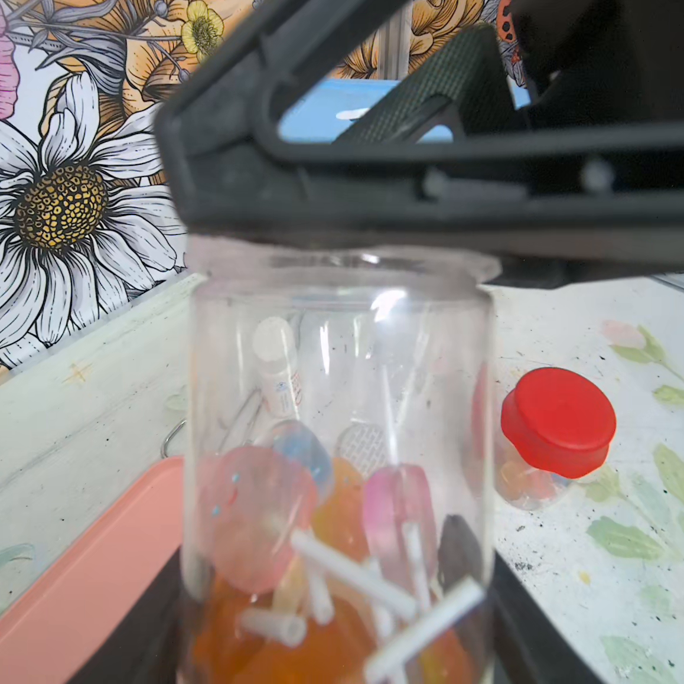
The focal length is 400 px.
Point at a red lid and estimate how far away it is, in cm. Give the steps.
Position in the image: (559, 416)
Edge pixels: (541, 468), (574, 372)
Apparent span = sqrt((574 - 541)^2 + (468 - 372)^2) = 102 px
True span: about 7.0 cm
Depth = focal length * true span / apparent span = 400 * 7.0 / 102 = 27.5 cm
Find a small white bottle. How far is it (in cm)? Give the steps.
Position in the image: (275, 350)
Edge pixels: (268, 317), (287, 417)
Apparent span = sqrt((287 - 268)^2 + (417 - 317)^2) = 102 px
True span: about 1.4 cm
Depth = focal length * true span / apparent span = 400 * 1.4 / 102 = 5.5 cm
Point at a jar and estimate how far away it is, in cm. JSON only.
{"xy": [307, 367], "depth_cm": 5.8}
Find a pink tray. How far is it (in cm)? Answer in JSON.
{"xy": [62, 618], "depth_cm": 29.3}
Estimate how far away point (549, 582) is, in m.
0.295
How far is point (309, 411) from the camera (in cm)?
5.8
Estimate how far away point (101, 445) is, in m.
0.394
